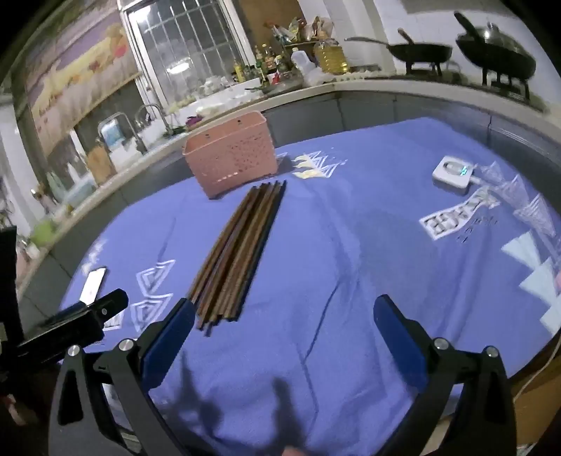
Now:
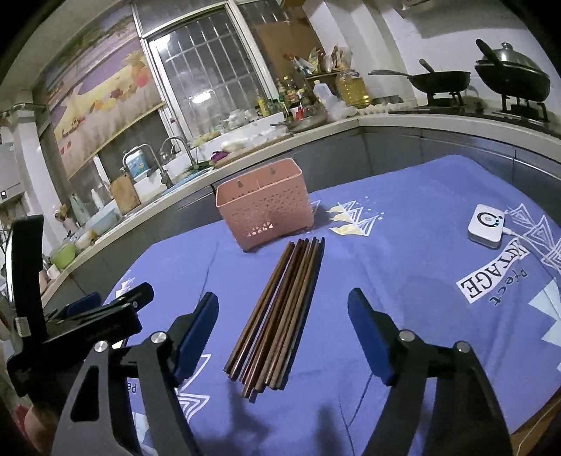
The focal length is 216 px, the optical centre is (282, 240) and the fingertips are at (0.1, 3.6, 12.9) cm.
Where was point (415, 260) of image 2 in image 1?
[378, 200]
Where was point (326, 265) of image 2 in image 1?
[286, 204]
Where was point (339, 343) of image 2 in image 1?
[295, 273]
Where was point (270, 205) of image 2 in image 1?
[234, 151]
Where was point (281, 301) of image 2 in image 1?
[239, 237]
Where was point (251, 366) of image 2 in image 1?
[207, 298]
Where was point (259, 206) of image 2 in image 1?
[224, 154]
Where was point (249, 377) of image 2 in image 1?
[205, 309]
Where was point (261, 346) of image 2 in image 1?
[217, 279]
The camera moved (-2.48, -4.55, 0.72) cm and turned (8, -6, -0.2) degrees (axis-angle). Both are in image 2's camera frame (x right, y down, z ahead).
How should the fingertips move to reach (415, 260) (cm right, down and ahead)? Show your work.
In image 1: (378, 200)
Lens distortion: too large to triangulate
Depth ≈ 25.0 cm
Right of the camera ≈ 17.9 cm
Down from the camera ≈ 2.6 cm
From the fingertips = (right, down, depth) − fingertips = (17.9, 2.6, 25.0) − (0.1, 3.6, 12.9) = (17.8, -1.0, 12.1) cm
Between the fingers? no
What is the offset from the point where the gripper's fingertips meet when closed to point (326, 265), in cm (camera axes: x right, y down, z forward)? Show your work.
In image 1: (286, 204)
Lens distortion: small
With the camera's turn undone = (286, 204) rotated by (-8, 6, 0.2) degrees = (309, 234)
Shift in y = 234 − 265 = -31 px
Pixels from centre = 234 − 240 = -6 px
Depth = (focal length × move down − pixels from centre × move ahead) ÷ shift = (216 × (-4.55) − (-6) × 0.72) ÷ (-31) = (-982.8 − (-4.32)) ÷ (-31) = -978.48 ÷ (-31) = 31.6 cm
Right of the camera = (x − centre x) × depth ÷ focal length = (326 − 282) × 31.6 ÷ 216 = 6.4 cm
Down from the camera = (y − centre y) × depth ÷ focal length = (265 − 240) × 31.6 ÷ 216 = 3.7 cm
From the fingertips = (right, down, depth) − fingertips = (6.4, 3.7, 31.6) − (0.1, 3.6, 12.9) = (6.3, 0.1, 18.7) cm
Between the fingers? no
